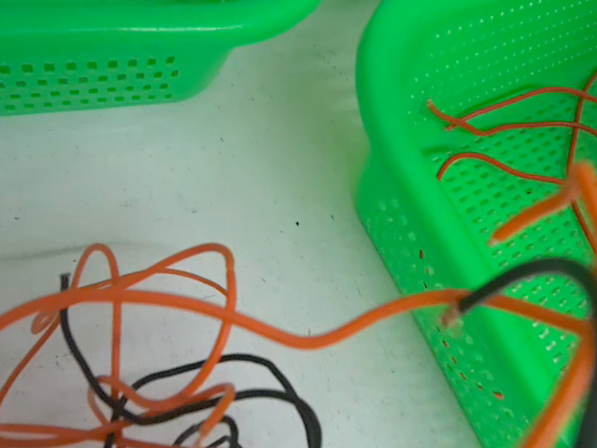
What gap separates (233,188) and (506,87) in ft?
0.60

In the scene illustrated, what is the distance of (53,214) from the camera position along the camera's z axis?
228 mm

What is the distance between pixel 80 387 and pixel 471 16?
0.22m

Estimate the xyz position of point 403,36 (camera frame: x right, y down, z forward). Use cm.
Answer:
(4.0, -6.7, 19.6)

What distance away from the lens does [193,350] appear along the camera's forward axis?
0.23 metres

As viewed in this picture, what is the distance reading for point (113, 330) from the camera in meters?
0.22

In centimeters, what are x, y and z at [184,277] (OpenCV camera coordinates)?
(-5.1, 2.3, 23.5)

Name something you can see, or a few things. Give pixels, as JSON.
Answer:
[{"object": "cables", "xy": [114, 429]}]

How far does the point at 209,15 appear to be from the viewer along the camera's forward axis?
0.553 ft

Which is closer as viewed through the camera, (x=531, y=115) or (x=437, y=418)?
(x=437, y=418)

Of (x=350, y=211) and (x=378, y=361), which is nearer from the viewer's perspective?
(x=378, y=361)

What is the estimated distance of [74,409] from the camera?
0.20 meters

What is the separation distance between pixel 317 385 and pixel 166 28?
0.15 m

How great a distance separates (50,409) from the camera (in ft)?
0.67

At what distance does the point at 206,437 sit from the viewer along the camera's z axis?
21.4cm

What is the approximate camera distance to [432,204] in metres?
0.17

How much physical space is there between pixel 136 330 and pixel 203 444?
0.05m

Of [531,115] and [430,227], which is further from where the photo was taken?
[531,115]
